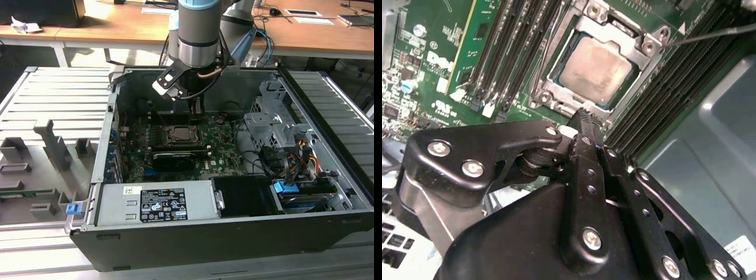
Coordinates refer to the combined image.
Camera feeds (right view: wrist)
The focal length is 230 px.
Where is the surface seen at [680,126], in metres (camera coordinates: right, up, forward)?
(0.097, 0.012, 0.203)

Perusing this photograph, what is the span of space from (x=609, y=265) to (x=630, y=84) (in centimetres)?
14.5

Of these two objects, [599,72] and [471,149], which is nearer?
[471,149]

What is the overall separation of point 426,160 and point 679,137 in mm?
192

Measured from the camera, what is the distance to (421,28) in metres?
0.158

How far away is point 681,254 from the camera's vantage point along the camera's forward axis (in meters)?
0.093

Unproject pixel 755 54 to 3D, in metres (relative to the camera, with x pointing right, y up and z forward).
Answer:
(0.137, 0.063, 0.170)

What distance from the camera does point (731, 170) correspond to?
14.8 centimetres

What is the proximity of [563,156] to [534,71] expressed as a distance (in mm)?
90

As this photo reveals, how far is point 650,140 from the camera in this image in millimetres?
211

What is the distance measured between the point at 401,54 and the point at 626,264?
0.650ft

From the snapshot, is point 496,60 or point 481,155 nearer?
point 481,155

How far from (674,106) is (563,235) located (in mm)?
167

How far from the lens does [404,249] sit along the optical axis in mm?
207

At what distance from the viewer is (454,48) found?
0.167 metres

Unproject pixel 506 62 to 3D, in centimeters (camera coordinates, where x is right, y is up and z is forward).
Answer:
(-4.6, 5.7, 17.1)

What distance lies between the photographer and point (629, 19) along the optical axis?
0.156 meters

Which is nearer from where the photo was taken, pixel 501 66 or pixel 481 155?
pixel 481 155

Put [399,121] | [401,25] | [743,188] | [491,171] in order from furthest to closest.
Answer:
[399,121] > [401,25] > [743,188] > [491,171]

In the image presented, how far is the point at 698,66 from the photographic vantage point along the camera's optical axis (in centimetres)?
17.4

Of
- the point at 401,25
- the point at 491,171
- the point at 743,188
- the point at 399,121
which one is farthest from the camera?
the point at 399,121

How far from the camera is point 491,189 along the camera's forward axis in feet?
0.306

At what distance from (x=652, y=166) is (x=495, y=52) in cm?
16.4
